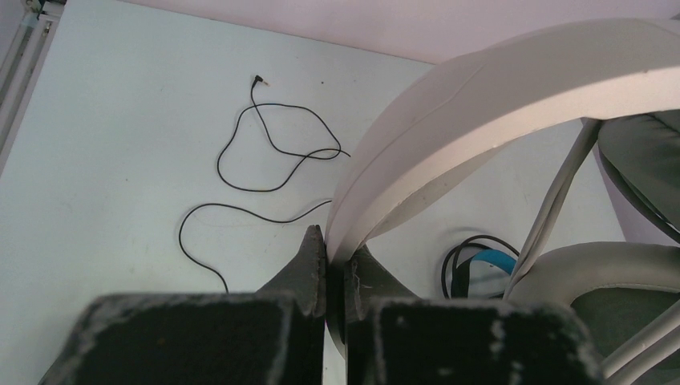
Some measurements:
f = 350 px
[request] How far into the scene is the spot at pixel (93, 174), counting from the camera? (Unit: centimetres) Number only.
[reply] 47.4
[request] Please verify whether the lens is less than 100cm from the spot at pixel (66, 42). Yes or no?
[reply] Yes.
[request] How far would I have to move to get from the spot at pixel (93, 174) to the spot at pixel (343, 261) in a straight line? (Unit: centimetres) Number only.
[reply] 50.9
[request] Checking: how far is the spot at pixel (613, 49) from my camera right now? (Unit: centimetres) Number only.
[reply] 7.6
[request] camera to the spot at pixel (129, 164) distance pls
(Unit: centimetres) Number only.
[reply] 49.3
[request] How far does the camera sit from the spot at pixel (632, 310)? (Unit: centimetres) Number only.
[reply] 15.2
